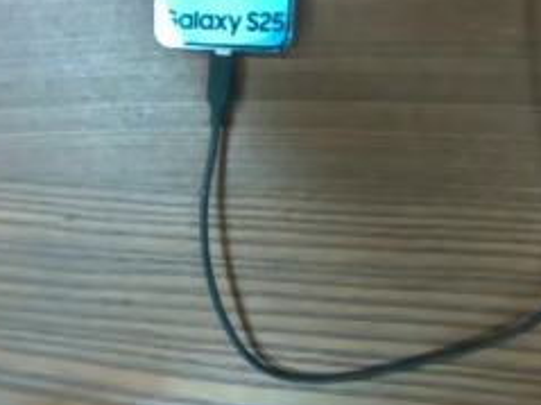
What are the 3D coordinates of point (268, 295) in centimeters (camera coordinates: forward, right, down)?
(36.5, 0.0, 4.6)

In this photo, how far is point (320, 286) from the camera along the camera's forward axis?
0.355 metres

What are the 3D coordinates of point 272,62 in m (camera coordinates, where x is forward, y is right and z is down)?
(0.357, 0.002, -0.066)

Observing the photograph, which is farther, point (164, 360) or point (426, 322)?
point (164, 360)

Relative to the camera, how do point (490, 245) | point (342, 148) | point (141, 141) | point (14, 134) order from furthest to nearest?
point (14, 134) > point (141, 141) > point (342, 148) > point (490, 245)

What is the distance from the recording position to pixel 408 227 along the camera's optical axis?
0.338m

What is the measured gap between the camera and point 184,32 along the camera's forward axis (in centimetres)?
36.4

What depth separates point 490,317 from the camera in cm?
32.7

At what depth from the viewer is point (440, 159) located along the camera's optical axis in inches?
13.03

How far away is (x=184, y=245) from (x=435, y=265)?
128 millimetres

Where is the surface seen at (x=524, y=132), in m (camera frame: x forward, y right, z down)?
(0.317, 0.113, -0.031)

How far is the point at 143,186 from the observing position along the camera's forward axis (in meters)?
0.386

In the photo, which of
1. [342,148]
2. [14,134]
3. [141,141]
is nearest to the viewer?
[342,148]

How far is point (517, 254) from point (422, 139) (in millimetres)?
68

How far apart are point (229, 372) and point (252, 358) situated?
0.65 inches

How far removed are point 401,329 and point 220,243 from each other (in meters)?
0.100

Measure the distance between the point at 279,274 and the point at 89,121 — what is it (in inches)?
5.02

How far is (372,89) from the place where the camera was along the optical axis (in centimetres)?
34.1

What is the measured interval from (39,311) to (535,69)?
0.935 feet

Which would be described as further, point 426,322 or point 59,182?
point 59,182

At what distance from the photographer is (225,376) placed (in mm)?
376

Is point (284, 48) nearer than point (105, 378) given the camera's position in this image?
Yes

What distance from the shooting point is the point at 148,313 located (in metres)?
0.389
